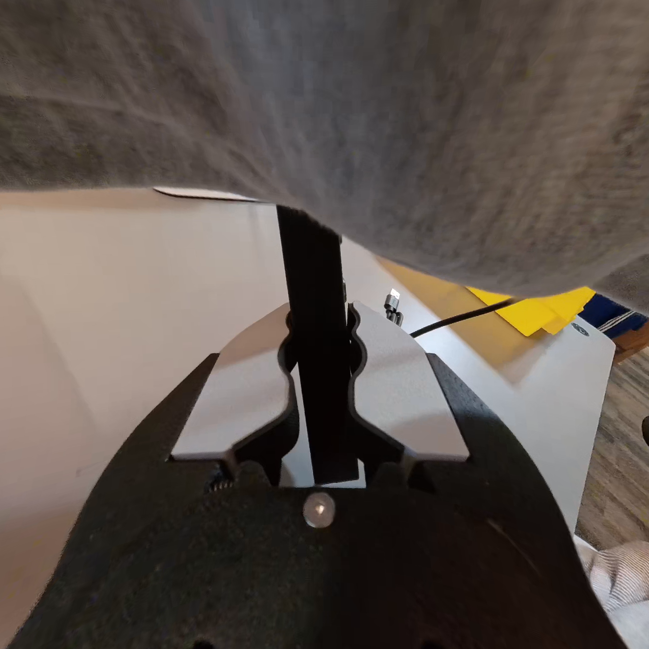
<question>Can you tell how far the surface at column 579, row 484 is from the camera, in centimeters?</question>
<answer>23.8 centimeters</answer>
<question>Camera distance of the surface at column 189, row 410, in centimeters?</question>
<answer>7.3 centimeters</answer>
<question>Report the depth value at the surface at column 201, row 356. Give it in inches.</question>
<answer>7.6 inches</answer>
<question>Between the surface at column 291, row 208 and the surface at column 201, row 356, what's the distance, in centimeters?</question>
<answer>14.1 centimeters</answer>
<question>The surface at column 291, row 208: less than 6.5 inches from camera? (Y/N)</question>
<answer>Y</answer>
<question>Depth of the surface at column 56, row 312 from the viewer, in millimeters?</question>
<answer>178 millimeters</answer>
